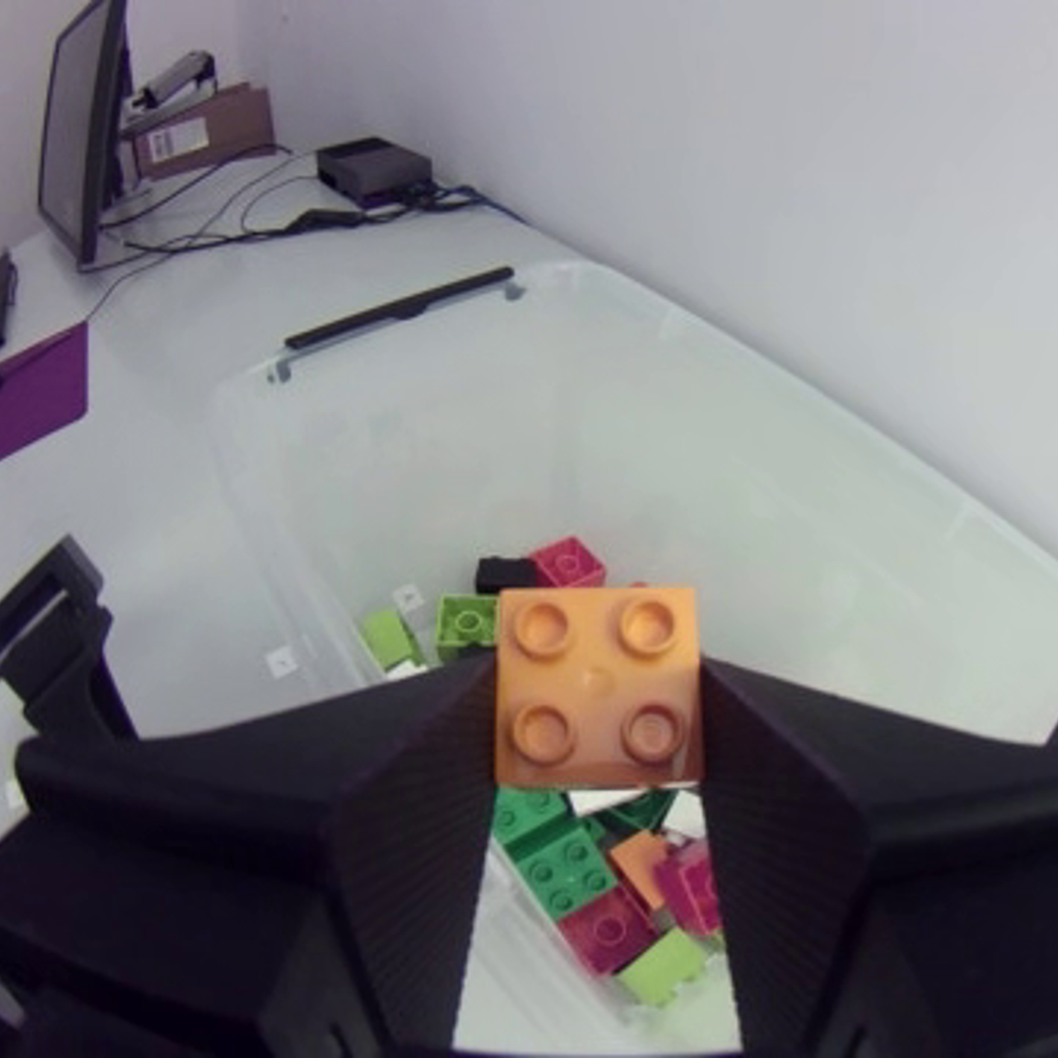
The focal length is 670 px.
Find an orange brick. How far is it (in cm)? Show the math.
Location: (598, 645)
Edges: (598, 589), (598, 783)
Apparent size = 783 − 589 = 194 px
True size ≈ 2.9 cm
Distance = focal length × true size ÷ apparent size = 670 × 2.9 ÷ 194 = 10.0 cm
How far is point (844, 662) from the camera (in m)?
0.251
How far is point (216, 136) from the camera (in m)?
1.612
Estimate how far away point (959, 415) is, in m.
0.461
